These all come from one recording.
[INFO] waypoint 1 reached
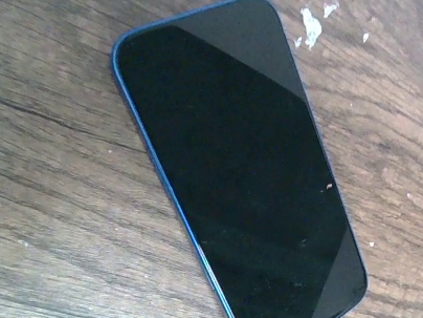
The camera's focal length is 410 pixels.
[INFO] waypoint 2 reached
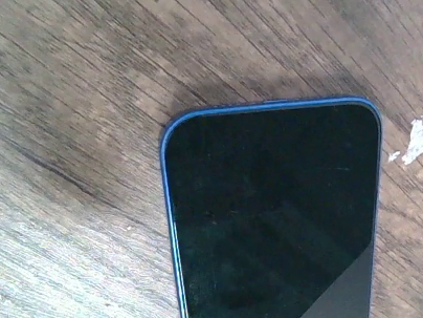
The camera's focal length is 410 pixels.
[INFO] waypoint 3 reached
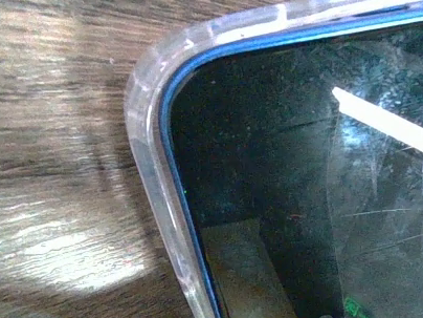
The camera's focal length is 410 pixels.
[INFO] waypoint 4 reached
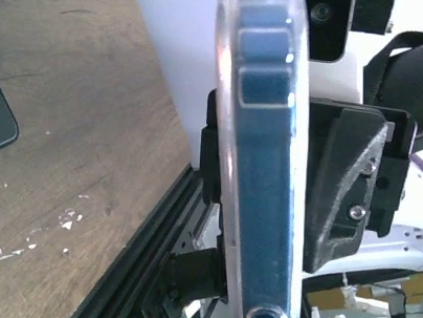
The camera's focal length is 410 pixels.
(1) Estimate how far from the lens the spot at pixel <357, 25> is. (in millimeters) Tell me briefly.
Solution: Maybe 176 millimeters.
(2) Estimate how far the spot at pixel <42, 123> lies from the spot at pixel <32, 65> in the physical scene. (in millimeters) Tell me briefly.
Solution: Around 55 millimeters, point to point.
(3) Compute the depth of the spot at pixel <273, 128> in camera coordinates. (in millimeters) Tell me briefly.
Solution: It's 54 millimeters away.
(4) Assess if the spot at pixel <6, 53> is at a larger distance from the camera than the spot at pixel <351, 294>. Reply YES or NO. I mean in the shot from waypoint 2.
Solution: NO
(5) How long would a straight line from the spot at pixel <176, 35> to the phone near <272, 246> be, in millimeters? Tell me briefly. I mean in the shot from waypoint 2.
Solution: That's roughly 70 millimeters.
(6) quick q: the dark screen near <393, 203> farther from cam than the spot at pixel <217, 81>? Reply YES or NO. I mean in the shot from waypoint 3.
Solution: YES
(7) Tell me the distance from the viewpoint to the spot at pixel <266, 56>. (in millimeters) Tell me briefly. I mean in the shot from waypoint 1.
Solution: Somewhere near 169 millimeters.
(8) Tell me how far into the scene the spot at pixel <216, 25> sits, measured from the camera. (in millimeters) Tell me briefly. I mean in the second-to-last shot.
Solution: Roughly 77 millimeters from the viewpoint.
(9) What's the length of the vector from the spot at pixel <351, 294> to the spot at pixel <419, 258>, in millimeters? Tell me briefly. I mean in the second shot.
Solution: Roughly 37 millimeters in a straight line.
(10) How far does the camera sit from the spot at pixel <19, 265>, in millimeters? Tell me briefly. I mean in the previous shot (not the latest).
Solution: Looks like 64 millimeters.
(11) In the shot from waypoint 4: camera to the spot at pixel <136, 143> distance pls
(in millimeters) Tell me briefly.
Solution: The camera is 562 millimeters from the spot at pixel <136, 143>.
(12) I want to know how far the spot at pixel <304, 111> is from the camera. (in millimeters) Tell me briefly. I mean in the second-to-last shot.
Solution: Roughly 77 millimeters.
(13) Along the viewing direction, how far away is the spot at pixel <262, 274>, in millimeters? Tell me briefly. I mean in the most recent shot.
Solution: It's roughly 62 millimeters from the lens.
